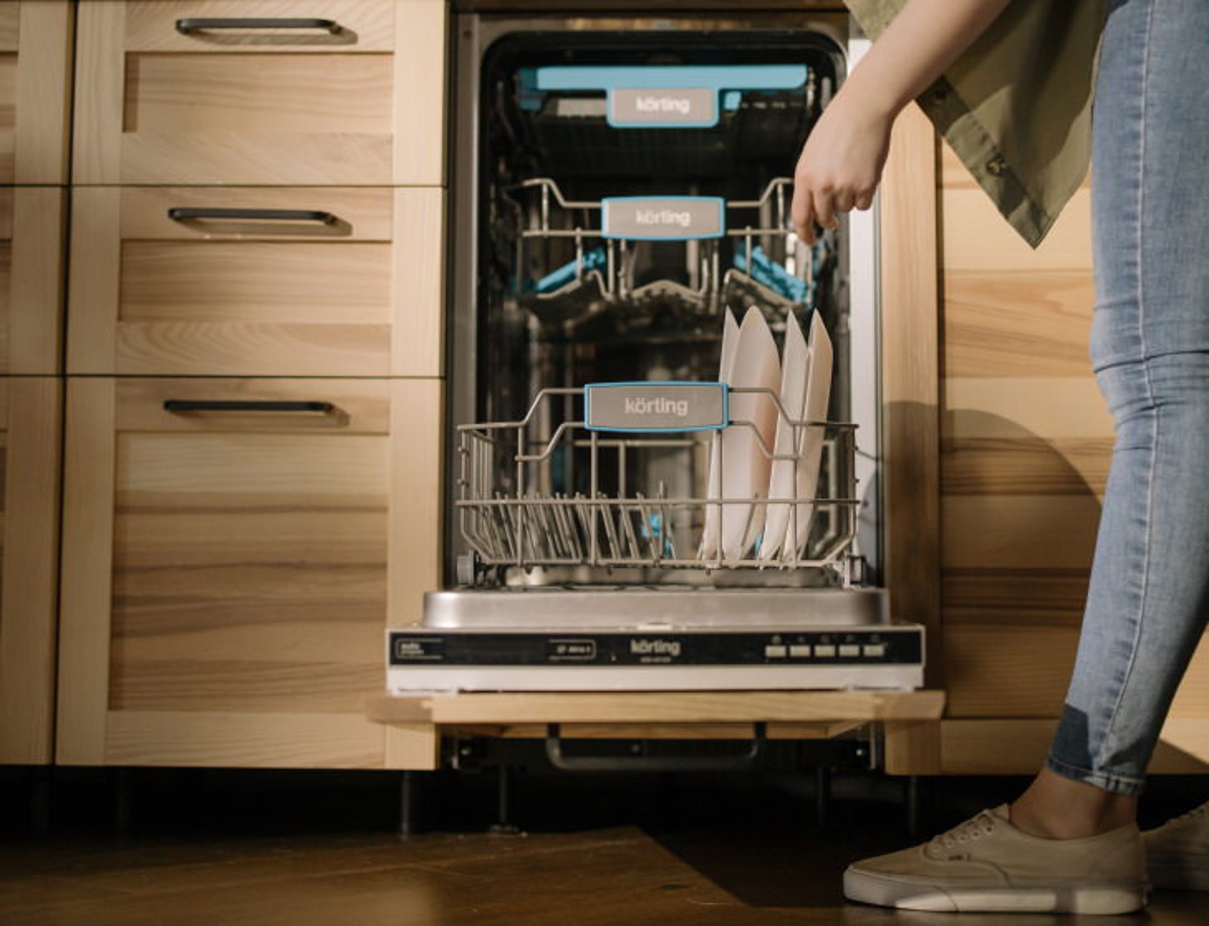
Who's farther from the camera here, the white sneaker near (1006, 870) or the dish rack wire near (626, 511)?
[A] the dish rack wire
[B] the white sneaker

[A]

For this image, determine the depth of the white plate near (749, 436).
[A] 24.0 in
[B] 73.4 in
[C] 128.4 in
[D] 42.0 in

[B]

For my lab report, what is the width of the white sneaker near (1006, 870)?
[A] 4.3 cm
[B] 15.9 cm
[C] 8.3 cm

[C]

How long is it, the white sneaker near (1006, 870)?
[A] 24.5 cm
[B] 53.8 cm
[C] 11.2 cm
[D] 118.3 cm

[A]

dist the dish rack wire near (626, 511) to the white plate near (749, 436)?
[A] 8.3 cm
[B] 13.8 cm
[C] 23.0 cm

[B]

